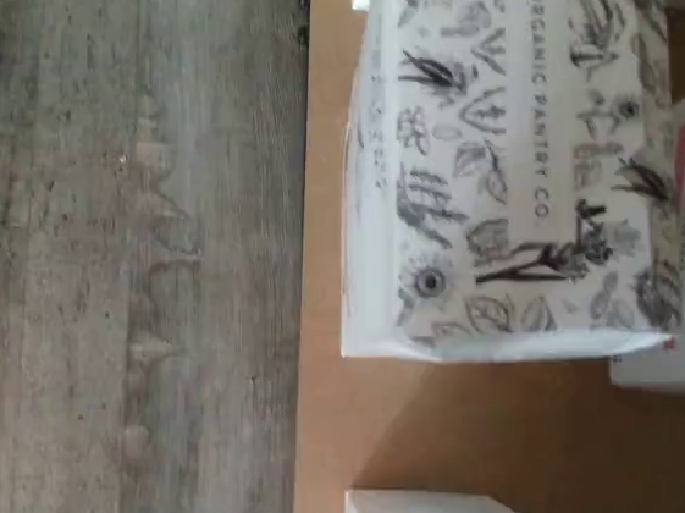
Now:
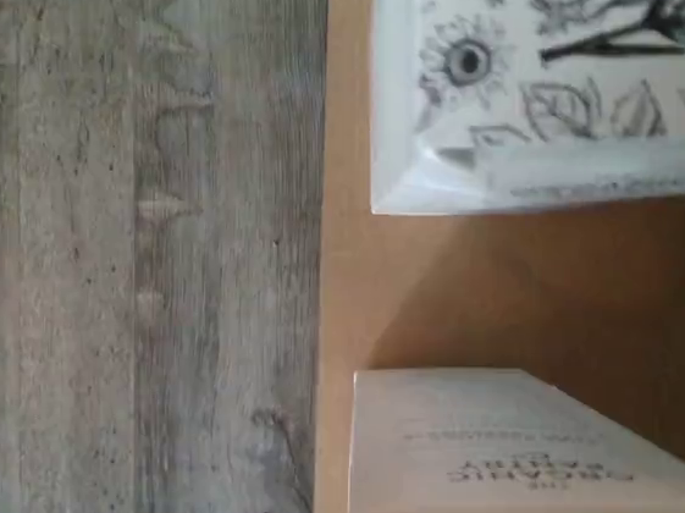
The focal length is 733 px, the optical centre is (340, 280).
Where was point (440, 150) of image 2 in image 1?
[412, 337]
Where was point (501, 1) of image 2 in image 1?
[450, 246]
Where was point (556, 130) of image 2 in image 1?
[487, 326]
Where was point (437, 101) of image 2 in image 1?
[410, 306]
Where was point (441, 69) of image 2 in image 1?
[412, 285]
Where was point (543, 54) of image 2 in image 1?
[477, 279]
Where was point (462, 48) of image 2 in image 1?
[425, 273]
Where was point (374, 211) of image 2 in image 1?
[343, 355]
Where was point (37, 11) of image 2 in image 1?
[48, 183]
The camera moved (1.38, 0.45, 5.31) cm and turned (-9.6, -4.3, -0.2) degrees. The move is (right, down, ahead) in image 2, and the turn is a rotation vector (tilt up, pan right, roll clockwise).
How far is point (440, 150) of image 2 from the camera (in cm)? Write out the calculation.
Match in image 1: (412, 337)
Lens distortion: small
Without the rotation = (412, 337) rotated by (9.6, 4.3, 0.2) degrees = (468, 214)
Disparity in y = 214 − 150 = 64 px
Pixels from centre = 214 − 280 = -66 px
Depth = (focal length × move down − pixels from centre × move ahead) / disparity = (733 × 0.45 − (-66) × 5.31) / 64 = (329.85 − (-350.46)) / 64 = 680.31 / 64 = 10.6 cm
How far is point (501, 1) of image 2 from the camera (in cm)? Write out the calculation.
Match in image 1: (450, 246)
Lens distortion: small
Without the rotation = (450, 246) rotated by (9.6, 4.3, 0.2) degrees = (511, 120)
Disparity in y = 120 − 1 = 119 px
Pixels from centre = 120 − 280 = -160 px
Depth = (focal length × move down − pixels from centre × move ahead) / disparity = (733 × 0.45 − (-160) × 5.31) / 119 = (329.85 − (-849.6)) / 119 = 1179.45 / 119 = 9.9 cm
